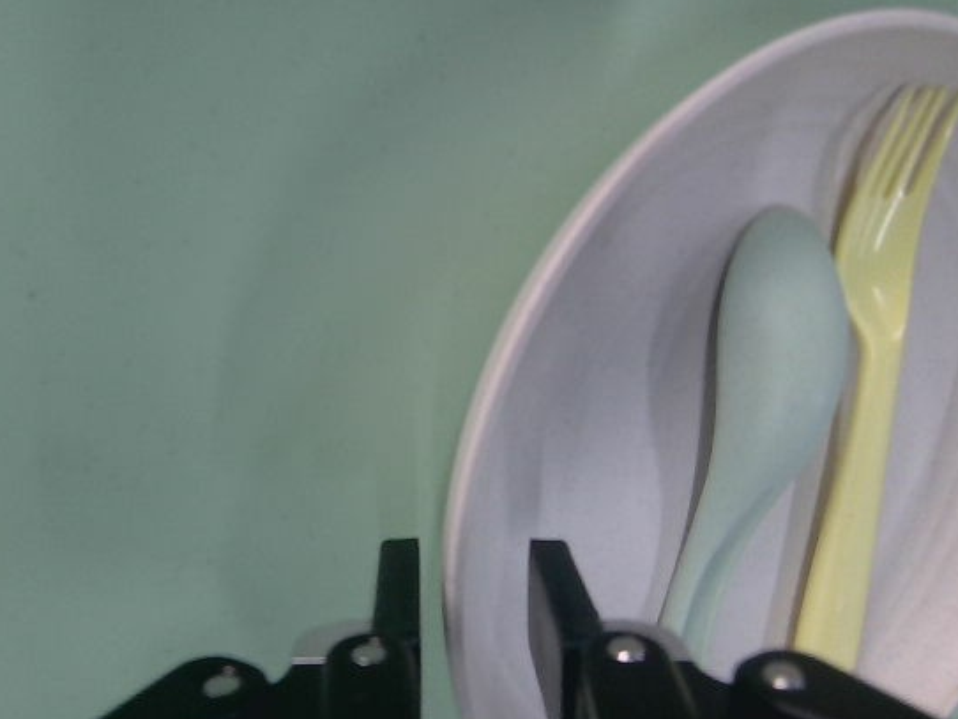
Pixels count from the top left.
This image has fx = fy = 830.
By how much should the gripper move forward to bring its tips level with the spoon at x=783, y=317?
3.5 cm forward.
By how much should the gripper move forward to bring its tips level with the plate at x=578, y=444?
2.6 cm forward.
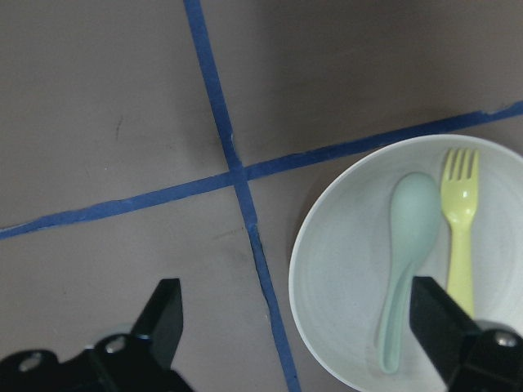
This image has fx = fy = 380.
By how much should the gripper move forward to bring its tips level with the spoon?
12.0 cm forward.
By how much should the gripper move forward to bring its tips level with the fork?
11.1 cm forward.
